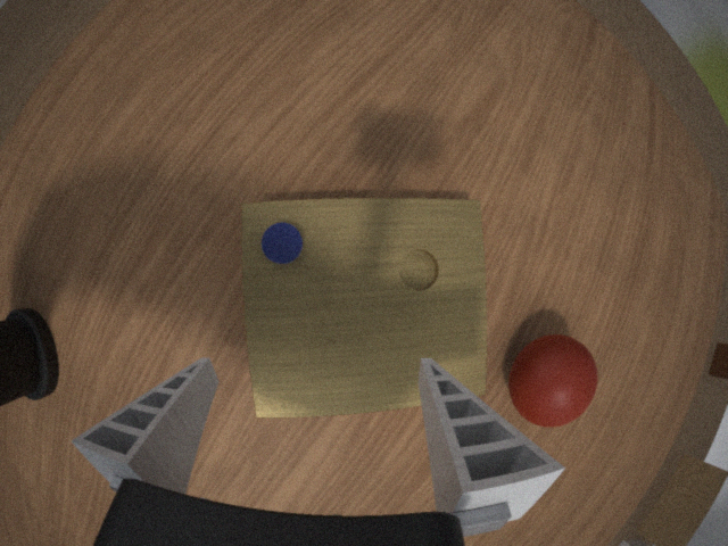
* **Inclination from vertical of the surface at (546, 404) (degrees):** 41
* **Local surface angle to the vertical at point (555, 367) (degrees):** 39
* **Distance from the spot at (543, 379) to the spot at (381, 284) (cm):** 13
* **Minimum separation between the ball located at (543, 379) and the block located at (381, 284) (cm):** 3
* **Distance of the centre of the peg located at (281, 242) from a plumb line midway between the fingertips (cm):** 7
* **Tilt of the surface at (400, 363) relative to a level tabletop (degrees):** 0
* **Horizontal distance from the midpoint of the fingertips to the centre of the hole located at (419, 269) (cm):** 8
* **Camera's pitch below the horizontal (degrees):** 82
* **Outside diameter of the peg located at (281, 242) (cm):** 2
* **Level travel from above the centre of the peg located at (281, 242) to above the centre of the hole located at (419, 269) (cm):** 8
